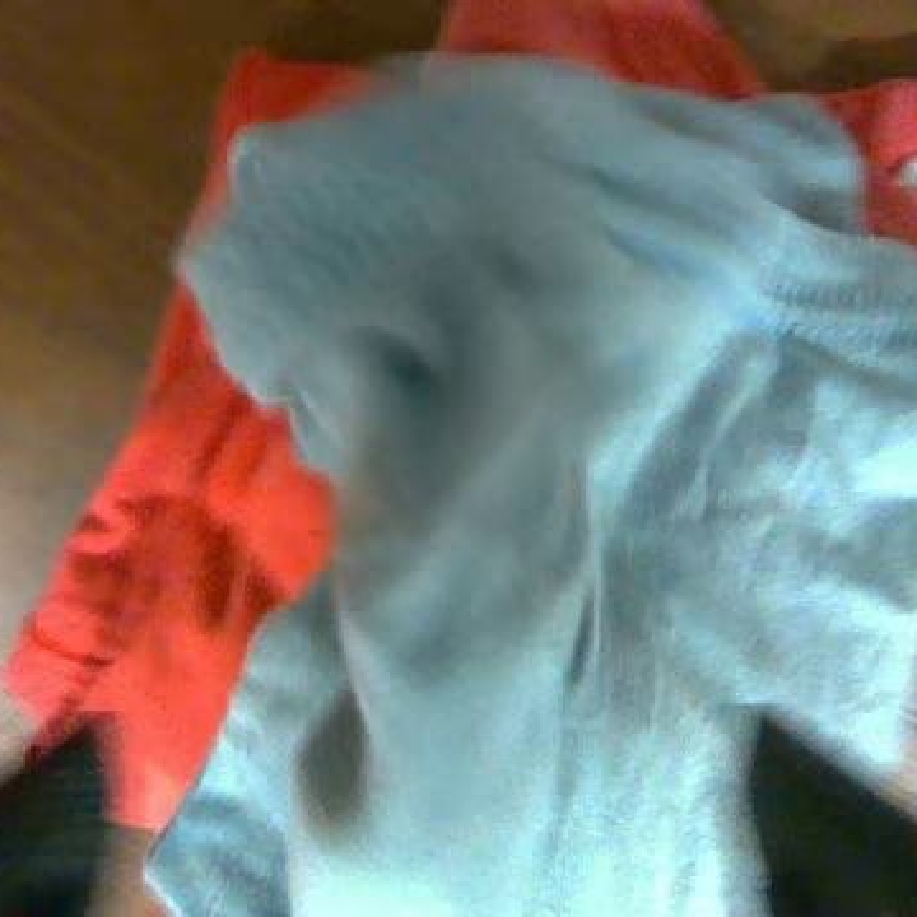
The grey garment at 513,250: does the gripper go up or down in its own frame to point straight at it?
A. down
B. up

B

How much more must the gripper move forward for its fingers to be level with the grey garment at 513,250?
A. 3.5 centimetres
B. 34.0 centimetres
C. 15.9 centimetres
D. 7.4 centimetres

D

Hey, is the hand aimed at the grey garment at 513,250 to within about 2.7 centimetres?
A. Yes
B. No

B

